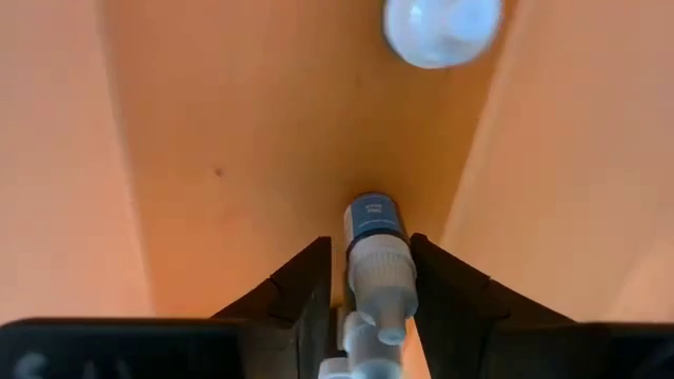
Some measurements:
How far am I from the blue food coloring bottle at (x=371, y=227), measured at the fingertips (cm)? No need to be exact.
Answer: 2 centimetres.
